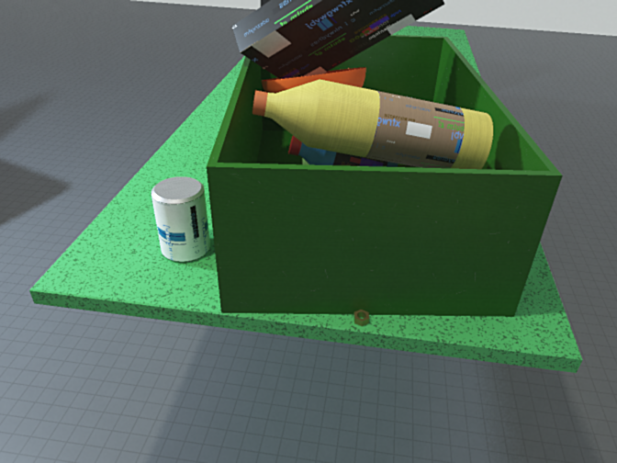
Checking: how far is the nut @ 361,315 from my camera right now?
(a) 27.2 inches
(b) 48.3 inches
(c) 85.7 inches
(a)
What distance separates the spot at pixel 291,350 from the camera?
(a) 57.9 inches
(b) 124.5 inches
(a)
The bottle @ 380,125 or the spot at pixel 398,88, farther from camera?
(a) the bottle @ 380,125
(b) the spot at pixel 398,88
(b)
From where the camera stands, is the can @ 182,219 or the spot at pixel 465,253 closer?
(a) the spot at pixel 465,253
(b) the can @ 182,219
(a)
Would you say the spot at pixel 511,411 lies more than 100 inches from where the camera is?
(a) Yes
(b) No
(b)
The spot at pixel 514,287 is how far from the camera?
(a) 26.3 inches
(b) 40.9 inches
(a)
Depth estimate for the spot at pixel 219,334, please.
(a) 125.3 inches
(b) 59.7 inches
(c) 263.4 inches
(b)
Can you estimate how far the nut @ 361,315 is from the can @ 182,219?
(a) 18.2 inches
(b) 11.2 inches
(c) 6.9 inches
(b)
